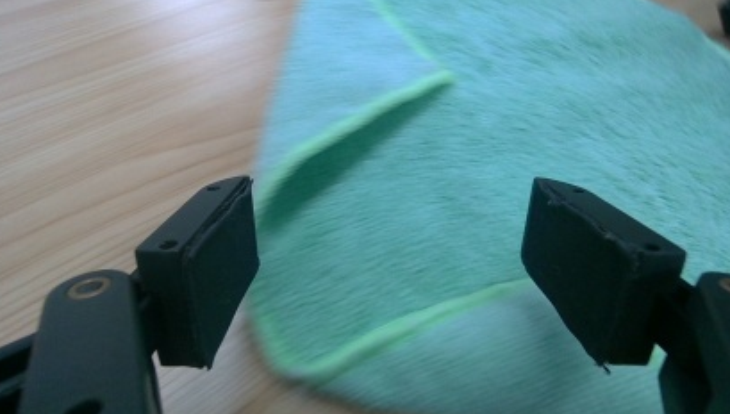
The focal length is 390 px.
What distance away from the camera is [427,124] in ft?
0.510

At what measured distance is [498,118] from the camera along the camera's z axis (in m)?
0.158

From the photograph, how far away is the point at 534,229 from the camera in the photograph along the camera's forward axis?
97 millimetres

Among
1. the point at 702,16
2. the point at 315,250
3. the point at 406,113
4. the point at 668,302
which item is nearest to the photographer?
the point at 668,302

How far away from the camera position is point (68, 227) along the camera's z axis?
0.126m

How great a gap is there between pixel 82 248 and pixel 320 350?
0.083 m

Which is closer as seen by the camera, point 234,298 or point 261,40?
point 234,298

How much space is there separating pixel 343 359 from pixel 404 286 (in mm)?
30

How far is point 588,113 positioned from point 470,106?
0.052 meters

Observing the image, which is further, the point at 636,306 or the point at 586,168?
the point at 586,168

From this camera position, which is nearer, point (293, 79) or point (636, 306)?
point (636, 306)

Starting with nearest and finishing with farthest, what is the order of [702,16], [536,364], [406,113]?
[536,364] < [406,113] < [702,16]

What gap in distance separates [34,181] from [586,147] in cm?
20.5

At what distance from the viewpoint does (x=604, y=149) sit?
156mm

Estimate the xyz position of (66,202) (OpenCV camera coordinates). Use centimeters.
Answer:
(-10.1, -0.2, 13.0)

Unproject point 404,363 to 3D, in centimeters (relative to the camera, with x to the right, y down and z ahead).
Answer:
(1.1, 4.4, 11.0)

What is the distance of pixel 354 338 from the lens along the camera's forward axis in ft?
0.383

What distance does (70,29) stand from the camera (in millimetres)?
168

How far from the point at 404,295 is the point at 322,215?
0.128ft

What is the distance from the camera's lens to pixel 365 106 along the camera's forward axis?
0.504 ft

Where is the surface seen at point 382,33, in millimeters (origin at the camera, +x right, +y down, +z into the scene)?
(8, -81, 179)

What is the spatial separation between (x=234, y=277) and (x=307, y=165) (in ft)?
0.205

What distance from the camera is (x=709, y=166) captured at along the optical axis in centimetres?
15.6
